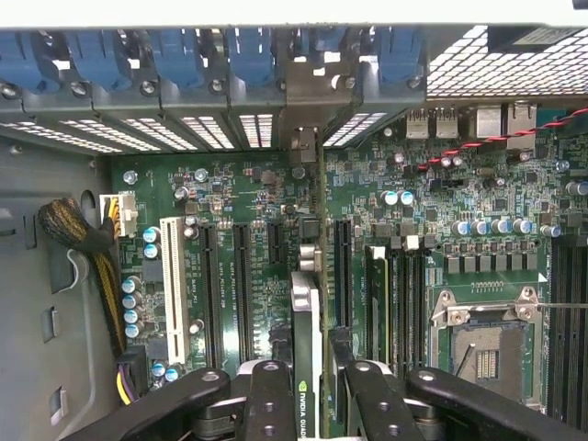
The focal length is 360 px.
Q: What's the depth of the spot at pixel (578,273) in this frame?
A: 23.5 centimeters
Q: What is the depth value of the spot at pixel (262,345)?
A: 22.8 centimeters
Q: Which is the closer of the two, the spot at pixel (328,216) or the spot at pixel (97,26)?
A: the spot at pixel (97,26)
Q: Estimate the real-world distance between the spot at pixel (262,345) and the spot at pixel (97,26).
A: 19.7 centimeters
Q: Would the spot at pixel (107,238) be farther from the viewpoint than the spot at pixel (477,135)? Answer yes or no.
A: no
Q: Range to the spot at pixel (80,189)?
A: 19.0 centimeters
